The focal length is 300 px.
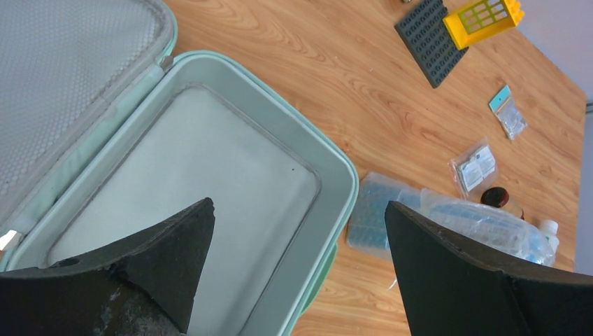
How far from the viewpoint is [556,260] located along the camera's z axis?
0.670 meters

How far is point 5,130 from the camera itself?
0.691ft

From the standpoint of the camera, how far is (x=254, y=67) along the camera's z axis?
0.378 m

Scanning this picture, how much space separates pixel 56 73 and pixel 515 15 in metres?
0.592

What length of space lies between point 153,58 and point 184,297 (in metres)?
0.208

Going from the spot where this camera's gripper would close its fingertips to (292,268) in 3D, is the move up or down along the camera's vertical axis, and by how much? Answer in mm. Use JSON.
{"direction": "down", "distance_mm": 91}

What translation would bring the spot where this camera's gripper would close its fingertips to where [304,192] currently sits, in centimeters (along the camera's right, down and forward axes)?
(0.5, 1.1, 24.3)

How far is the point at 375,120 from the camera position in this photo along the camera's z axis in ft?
1.510

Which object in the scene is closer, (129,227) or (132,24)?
(132,24)

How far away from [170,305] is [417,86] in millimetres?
508

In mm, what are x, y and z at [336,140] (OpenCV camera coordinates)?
(49, -43, 426)

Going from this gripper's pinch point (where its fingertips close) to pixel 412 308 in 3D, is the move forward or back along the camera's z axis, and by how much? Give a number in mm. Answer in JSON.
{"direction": "back", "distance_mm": 36}

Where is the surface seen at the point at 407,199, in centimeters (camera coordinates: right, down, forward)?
(12.8, 3.4, 36.8)

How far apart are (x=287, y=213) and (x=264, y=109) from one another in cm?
13.5

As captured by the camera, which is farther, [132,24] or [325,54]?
[325,54]

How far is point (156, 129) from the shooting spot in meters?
0.321

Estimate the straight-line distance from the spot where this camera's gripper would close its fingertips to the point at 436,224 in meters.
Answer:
0.064

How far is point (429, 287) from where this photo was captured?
0.099 meters

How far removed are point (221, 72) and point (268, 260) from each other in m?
0.220

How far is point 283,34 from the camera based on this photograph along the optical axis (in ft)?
1.312

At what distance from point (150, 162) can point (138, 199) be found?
4.1 centimetres

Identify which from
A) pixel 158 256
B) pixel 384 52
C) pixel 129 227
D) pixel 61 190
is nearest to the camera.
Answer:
pixel 158 256

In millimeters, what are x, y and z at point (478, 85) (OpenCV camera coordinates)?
(345, -166, 585)

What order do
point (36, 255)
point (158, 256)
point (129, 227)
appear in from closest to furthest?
point (158, 256), point (36, 255), point (129, 227)

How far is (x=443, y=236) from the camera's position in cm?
9.8

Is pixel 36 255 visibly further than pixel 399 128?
No

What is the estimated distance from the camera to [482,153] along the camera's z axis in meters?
0.561
